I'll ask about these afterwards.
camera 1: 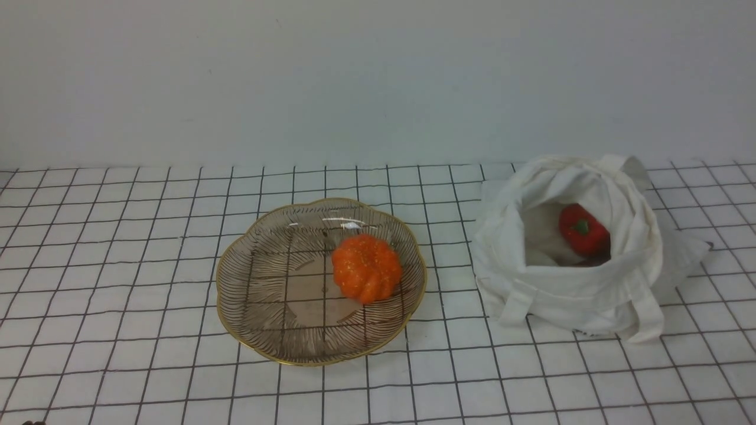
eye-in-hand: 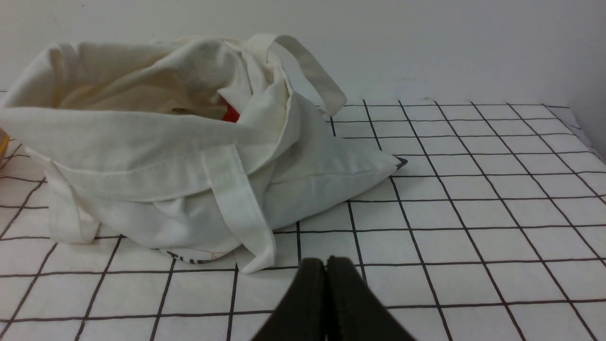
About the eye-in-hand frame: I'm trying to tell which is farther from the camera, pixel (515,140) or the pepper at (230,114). pixel (515,140)
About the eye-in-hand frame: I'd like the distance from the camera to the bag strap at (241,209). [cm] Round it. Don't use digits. twenty-nine centimetres
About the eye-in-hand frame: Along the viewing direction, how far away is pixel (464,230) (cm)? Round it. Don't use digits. thirty-seven centimetres
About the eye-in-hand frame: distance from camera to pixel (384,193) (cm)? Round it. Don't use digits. forty-one centimetres
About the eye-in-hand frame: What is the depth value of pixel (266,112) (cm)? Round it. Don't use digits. thirty-two centimetres
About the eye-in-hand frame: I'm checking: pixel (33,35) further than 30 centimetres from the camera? yep
